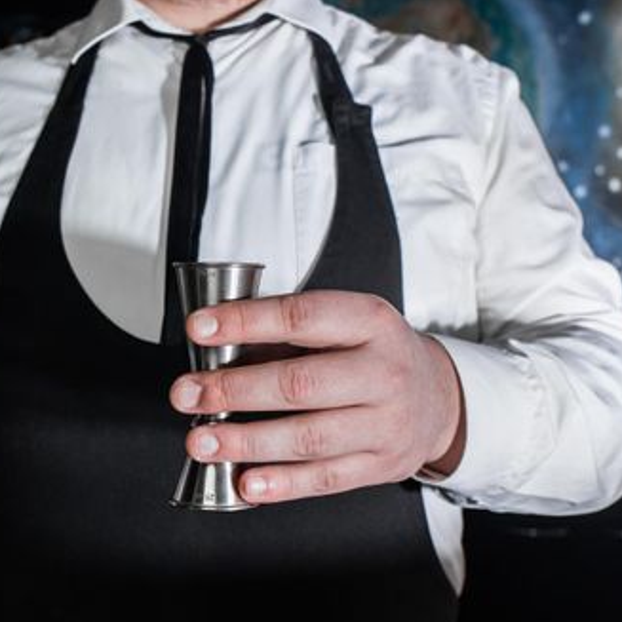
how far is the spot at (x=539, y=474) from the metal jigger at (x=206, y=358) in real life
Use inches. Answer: roughly 9.7 inches
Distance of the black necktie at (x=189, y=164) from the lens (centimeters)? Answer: roughly 95.7 centimeters
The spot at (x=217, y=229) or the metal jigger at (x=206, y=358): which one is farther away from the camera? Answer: the spot at (x=217, y=229)
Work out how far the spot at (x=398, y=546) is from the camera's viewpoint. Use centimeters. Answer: roughly 92.1 centimeters
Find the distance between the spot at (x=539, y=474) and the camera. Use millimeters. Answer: roughly 857 millimeters
